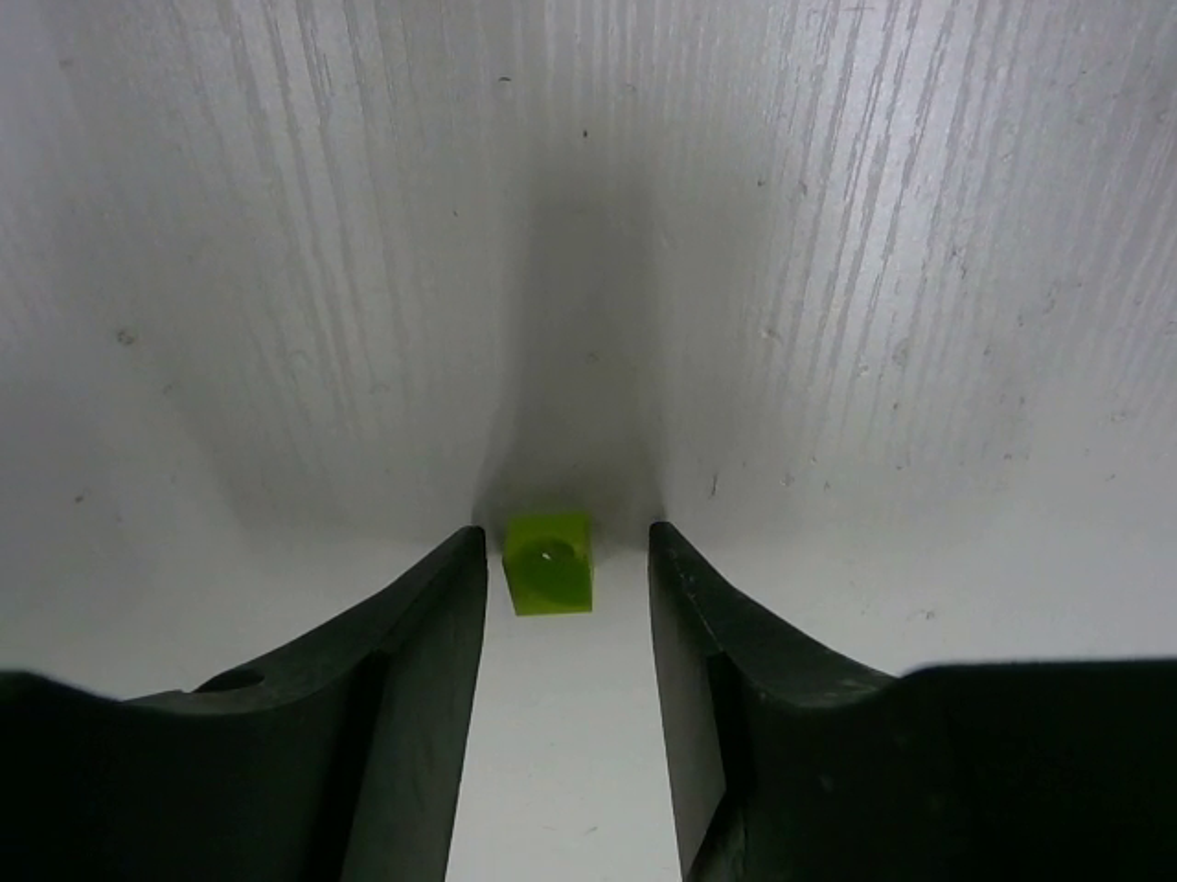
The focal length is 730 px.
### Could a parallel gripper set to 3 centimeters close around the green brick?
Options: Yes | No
Yes

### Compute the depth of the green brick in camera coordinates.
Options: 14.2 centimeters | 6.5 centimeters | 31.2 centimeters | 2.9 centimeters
14.2 centimeters

